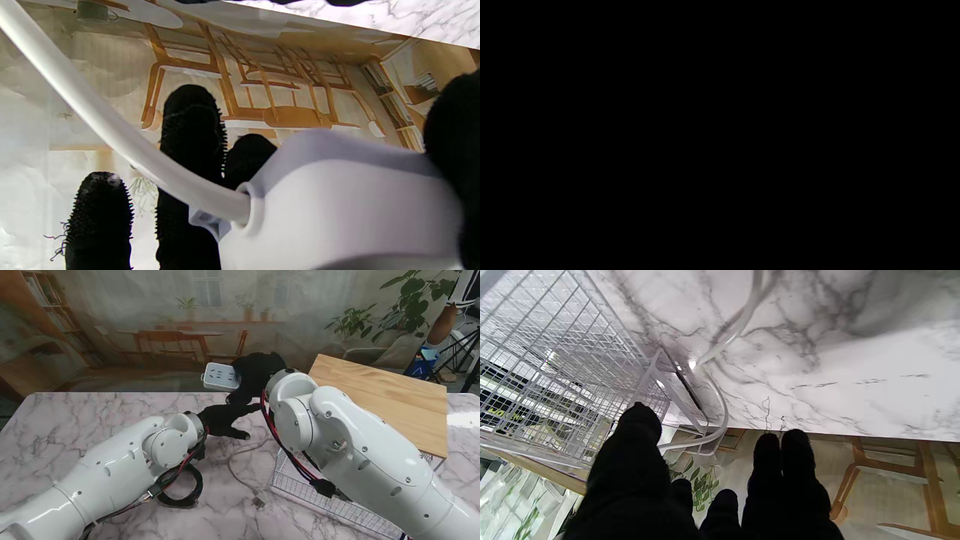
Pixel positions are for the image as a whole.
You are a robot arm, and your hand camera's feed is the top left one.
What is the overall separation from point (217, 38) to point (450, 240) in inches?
31.10

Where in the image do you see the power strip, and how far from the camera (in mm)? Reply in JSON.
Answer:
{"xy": [340, 225], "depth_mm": 64}

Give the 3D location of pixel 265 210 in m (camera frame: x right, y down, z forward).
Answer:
(0.006, 0.019, 0.080)

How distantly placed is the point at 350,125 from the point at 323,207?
773 mm

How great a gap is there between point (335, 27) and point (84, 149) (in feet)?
2.284

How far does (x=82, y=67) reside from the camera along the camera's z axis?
632 mm

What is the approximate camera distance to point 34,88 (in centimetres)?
58.4

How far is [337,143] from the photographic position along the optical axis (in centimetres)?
7.4

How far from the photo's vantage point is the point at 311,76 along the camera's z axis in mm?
851

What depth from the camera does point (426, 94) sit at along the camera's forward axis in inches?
42.97

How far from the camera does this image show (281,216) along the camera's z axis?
7.5cm

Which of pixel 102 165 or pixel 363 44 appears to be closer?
pixel 102 165

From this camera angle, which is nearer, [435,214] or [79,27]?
[435,214]

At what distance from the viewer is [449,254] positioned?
6.0cm

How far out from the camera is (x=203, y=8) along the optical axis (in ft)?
2.616

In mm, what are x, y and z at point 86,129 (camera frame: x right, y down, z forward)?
(-252, -8, 578)

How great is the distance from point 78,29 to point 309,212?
71.4cm
